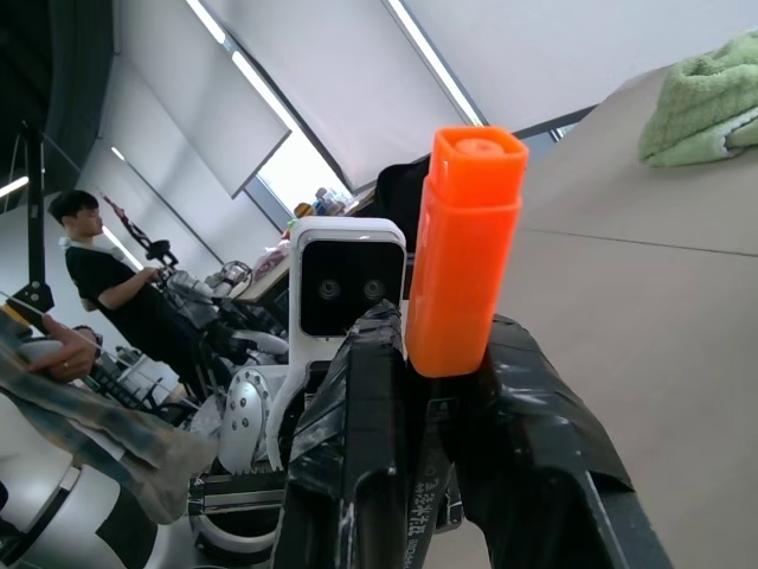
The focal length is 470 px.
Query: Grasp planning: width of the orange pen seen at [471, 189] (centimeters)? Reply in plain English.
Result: To fit around the orange pen seen at [471, 189], the fingers should spread 1.2 centimeters.
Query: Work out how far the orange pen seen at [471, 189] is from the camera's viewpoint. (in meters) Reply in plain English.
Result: The distance between the lens and the orange pen seen at [471, 189] is 0.056 meters.
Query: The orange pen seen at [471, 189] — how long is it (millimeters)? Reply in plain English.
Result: The maximum extent of the orange pen seen at [471, 189] is roughly 35 millimeters.
